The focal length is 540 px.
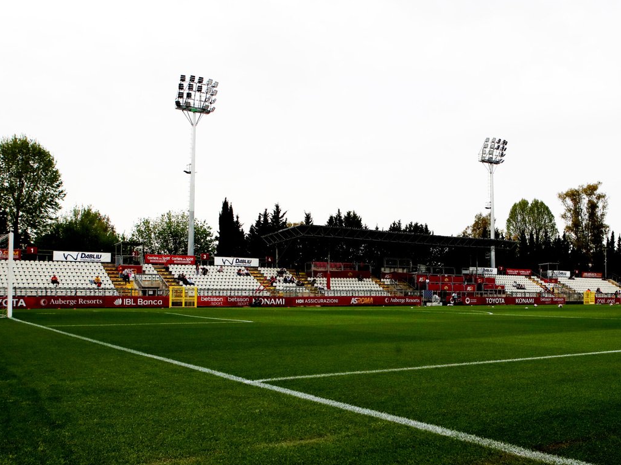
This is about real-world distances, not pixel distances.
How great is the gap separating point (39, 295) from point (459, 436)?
103 ft

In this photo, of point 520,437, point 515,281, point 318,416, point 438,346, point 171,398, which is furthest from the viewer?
point 515,281

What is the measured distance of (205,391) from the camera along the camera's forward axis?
16.3 ft

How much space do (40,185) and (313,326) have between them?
51.0 m

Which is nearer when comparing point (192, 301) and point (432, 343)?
point (432, 343)

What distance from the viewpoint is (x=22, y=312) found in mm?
24609

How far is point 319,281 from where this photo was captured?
140 ft

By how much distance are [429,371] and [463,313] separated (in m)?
18.9

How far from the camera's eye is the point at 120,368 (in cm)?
661

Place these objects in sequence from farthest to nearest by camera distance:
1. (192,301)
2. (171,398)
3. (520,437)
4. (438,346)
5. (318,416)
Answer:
(192,301) > (438,346) > (171,398) > (318,416) > (520,437)

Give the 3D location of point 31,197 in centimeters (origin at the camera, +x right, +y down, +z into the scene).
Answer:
(-2728, -332, 5700)

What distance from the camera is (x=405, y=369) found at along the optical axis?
20.5ft

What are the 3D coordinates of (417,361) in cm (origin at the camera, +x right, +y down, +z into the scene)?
(145, 174, 706)

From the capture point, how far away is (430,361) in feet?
22.9

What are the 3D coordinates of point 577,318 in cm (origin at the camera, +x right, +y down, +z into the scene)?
(975, 316, 1868)

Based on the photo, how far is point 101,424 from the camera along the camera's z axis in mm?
3761

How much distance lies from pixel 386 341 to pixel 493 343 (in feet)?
6.48

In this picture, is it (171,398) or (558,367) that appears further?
(558,367)

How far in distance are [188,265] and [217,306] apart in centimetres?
751

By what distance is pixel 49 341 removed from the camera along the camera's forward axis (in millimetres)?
10068

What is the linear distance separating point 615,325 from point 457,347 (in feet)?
28.7

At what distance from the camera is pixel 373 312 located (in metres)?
25.5

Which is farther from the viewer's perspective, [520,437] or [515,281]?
[515,281]
